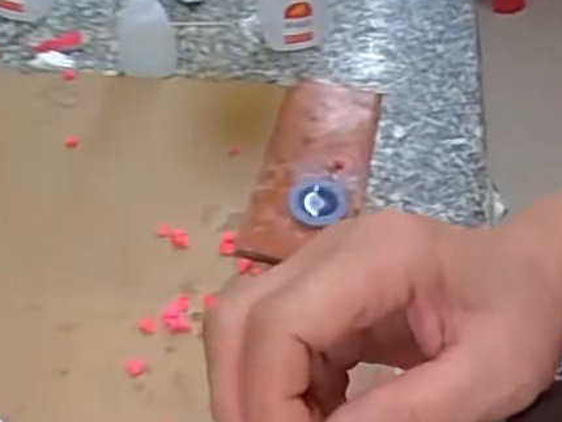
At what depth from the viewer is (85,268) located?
37.2cm

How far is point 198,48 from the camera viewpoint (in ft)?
1.597

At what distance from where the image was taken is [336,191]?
0.388m

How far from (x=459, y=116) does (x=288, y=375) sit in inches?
11.40

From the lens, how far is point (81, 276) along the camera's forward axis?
14.51 inches

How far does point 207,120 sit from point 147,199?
0.216 feet

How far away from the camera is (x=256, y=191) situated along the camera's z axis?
39.3cm

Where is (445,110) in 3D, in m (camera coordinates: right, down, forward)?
(0.102, -0.063, 0.450)

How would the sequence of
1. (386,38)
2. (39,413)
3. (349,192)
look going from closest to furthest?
(39,413) < (349,192) < (386,38)

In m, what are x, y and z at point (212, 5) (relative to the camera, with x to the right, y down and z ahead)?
(-0.049, -0.147, 0.519)

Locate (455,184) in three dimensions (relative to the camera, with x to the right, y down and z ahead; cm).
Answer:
(9.8, -1.5, 41.0)

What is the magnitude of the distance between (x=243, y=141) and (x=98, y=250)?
101 millimetres

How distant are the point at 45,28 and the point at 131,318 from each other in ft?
0.807

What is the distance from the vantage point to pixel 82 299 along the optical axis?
35.8cm

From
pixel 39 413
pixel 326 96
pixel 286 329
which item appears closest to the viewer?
pixel 286 329

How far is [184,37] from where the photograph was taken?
1.617 feet

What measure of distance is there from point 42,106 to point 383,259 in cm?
29.6

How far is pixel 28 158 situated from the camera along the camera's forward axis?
0.415 m

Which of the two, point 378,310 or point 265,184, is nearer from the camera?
point 378,310

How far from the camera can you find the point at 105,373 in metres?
0.332

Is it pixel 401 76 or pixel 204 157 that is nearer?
pixel 204 157

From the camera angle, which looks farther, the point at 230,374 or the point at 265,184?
the point at 265,184

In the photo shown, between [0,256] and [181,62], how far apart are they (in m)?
0.175
